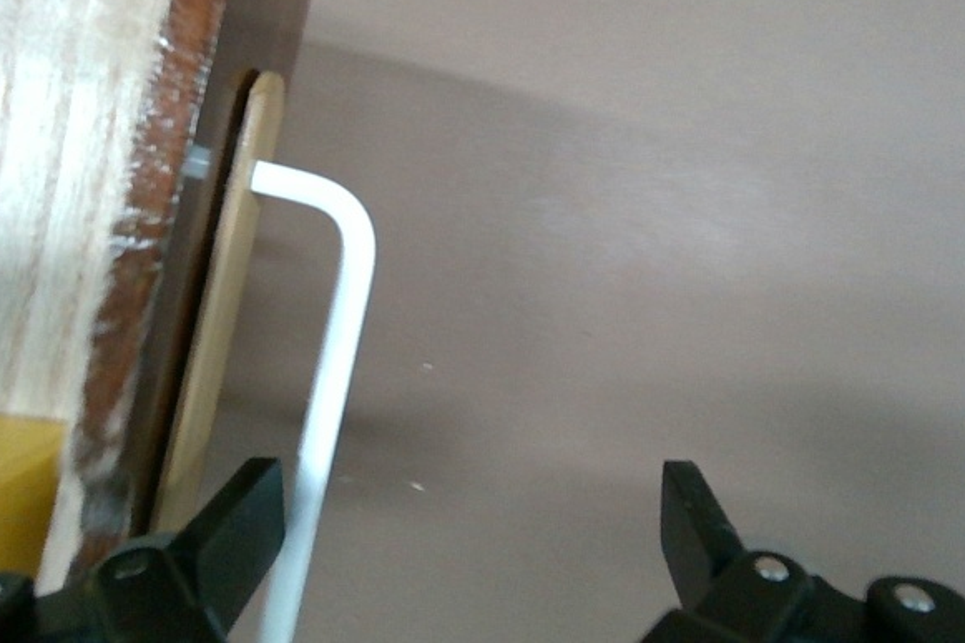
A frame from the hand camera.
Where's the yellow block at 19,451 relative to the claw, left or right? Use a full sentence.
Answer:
The yellow block at 19,451 is positioned to the gripper's left.
